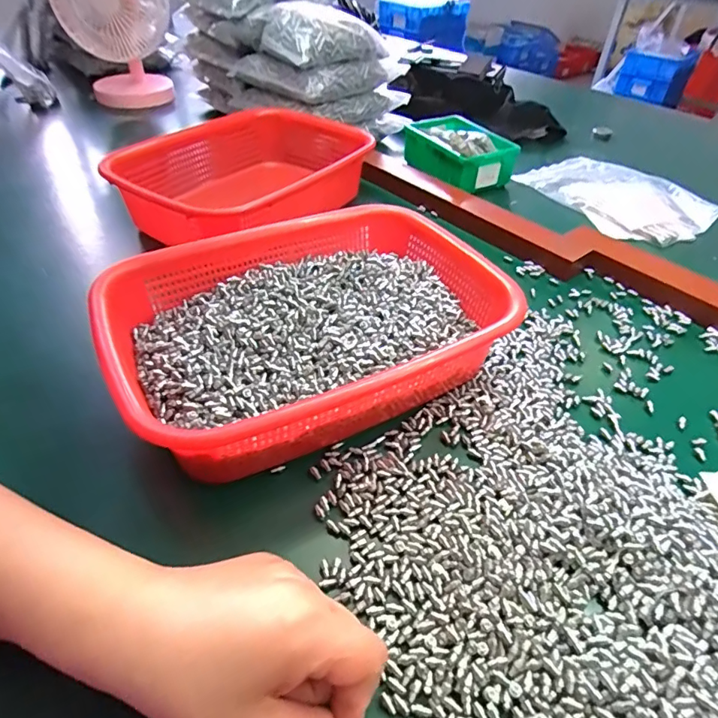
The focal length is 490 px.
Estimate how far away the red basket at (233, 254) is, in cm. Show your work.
Endpoints: (114, 404), (506, 274)
Real span ≈ 32.4 cm
Apparent span = √((506 − 114)² + (404 − 274)²) = 413 px
Distance = focal length × real span / apparent span = 490 × 32.4 / 413 = 38.4 cm
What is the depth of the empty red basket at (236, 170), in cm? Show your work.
Endpoints: (121, 198), (375, 140)
Real span ≈ 31.4 cm
Apparent span = √((375 − 121)² + (198 − 140)²) = 261 px
Distance = focal length × real span / apparent span = 490 × 31.4 / 261 = 59.0 cm
